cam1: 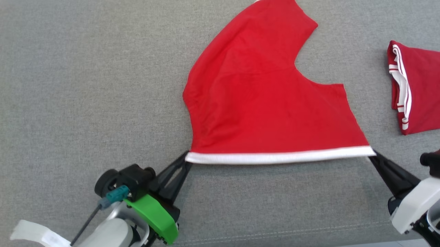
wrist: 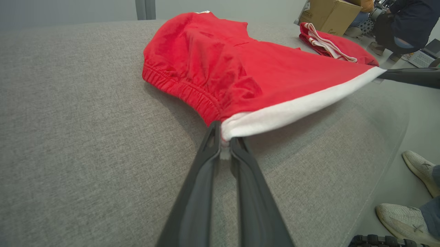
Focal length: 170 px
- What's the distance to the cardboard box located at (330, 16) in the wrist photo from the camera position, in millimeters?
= 996
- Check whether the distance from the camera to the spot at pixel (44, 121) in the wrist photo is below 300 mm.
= Yes.
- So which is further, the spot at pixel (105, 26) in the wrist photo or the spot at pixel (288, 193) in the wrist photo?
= spot at pixel (105, 26) in the wrist photo
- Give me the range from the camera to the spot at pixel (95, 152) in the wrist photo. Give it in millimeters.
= 132
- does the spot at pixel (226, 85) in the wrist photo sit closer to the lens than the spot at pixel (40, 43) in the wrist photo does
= Yes.
